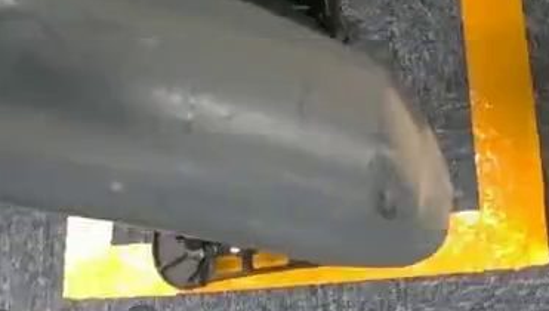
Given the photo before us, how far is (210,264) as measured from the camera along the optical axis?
2.261 feet

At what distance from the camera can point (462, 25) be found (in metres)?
0.720

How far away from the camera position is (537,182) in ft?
2.119

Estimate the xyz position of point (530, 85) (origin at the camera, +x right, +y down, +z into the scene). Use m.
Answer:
(0.263, -0.072, 0.681)

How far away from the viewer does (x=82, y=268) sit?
743 millimetres

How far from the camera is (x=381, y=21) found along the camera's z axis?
746 millimetres

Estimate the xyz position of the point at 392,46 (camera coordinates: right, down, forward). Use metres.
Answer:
(0.131, -0.121, 0.734)

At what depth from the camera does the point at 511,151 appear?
0.662 meters

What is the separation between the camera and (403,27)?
29.02 inches

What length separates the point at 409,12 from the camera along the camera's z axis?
74.1cm

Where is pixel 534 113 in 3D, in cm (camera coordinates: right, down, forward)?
(26.3, -4.2, 67.0)

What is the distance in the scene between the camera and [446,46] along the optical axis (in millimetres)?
717
